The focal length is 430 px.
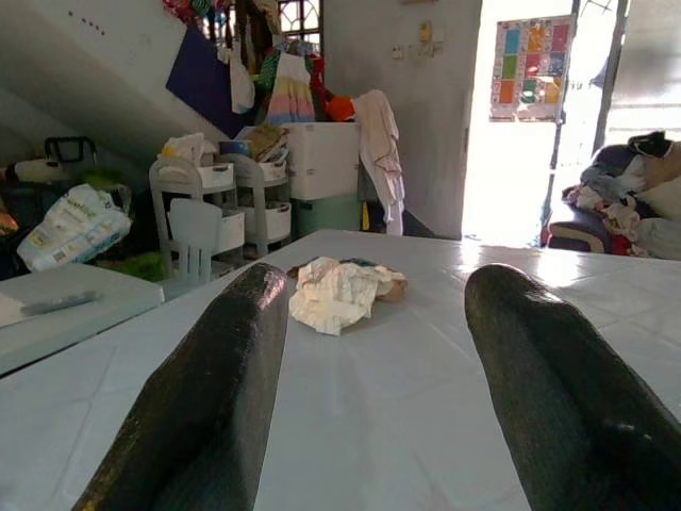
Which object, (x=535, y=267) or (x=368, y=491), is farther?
(x=535, y=267)

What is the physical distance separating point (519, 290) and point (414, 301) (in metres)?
0.451

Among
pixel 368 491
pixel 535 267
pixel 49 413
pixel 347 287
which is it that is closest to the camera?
pixel 368 491

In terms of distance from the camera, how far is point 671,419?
6.2 centimetres

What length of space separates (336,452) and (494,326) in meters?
0.231

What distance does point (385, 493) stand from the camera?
251mm

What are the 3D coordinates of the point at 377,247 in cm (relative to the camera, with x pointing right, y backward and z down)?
(7.3, -80.5, -0.2)

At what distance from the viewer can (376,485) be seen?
25.6 centimetres

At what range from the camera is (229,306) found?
7.6cm

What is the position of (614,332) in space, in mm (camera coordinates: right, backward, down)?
(293, -455, 89)

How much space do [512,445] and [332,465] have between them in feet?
0.715

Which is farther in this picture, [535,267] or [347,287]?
[535,267]

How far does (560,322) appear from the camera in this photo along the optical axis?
7.2 centimetres

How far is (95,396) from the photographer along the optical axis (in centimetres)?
34.0

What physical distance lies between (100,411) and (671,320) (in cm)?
57.9

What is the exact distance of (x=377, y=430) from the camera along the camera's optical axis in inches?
11.90

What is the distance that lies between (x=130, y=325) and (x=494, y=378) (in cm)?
45.4

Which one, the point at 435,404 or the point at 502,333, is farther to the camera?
the point at 435,404

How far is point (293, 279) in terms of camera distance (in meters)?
0.604

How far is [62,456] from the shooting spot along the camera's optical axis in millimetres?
281

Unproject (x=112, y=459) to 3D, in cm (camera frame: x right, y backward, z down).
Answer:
(-3.2, -6.2, 3.0)

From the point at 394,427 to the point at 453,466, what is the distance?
4.9 centimetres

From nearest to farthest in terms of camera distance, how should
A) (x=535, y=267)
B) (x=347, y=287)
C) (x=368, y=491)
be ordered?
(x=368, y=491)
(x=347, y=287)
(x=535, y=267)
